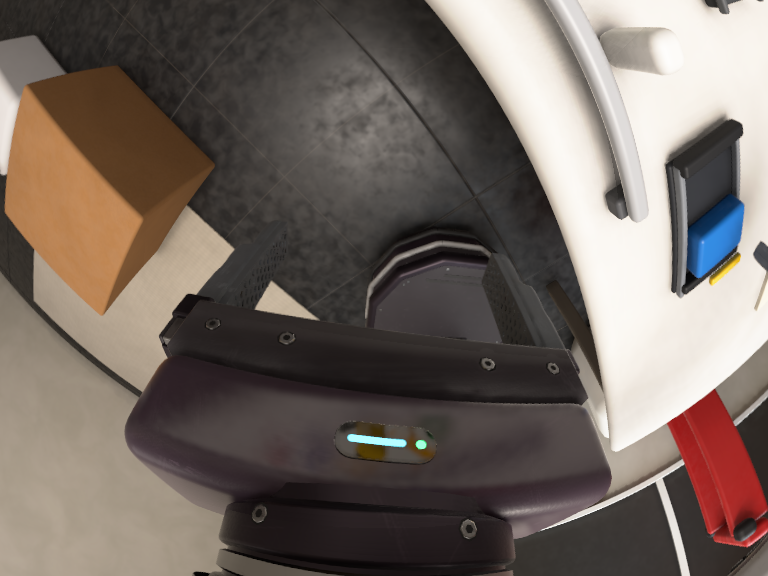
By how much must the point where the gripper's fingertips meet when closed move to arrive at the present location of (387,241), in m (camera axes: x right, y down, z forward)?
(0.010, -0.145, 0.909)

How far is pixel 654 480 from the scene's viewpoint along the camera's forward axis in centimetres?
108.0

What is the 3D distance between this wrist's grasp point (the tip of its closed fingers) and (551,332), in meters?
0.09

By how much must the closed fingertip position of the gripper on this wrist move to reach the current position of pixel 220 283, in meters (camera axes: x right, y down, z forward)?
(-0.063, 0.018, -0.060)

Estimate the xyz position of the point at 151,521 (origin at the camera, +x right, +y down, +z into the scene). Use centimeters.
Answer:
(-176.6, 177.3, 134.9)

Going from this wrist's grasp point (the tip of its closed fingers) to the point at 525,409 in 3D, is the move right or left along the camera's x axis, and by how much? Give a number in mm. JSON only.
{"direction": "right", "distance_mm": 30}

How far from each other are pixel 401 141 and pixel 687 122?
0.80 meters

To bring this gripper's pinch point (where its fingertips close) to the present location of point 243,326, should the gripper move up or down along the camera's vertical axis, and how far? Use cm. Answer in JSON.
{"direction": "down", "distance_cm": 2.9}

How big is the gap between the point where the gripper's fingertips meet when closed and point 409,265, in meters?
0.69

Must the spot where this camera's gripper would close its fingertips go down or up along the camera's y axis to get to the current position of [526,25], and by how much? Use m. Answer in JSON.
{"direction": "up", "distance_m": 0.139}

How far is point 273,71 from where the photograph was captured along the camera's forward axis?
69.6 centimetres

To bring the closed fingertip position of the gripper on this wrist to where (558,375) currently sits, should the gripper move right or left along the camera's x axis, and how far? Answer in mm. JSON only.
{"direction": "right", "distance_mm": 45}

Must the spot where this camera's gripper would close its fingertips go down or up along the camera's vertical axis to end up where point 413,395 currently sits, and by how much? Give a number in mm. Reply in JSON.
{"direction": "down", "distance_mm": 43}

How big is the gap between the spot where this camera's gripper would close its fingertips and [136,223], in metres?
0.70

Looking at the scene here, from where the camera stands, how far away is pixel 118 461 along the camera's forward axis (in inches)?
56.13

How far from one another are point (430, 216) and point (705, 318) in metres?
0.85

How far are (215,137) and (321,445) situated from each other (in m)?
1.06

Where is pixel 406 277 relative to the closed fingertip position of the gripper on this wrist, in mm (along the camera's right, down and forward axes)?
(60, -10, 687)

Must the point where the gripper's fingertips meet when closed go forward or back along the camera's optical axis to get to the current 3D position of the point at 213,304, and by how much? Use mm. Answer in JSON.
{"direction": "back", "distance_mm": 87}

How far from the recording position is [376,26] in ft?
2.07
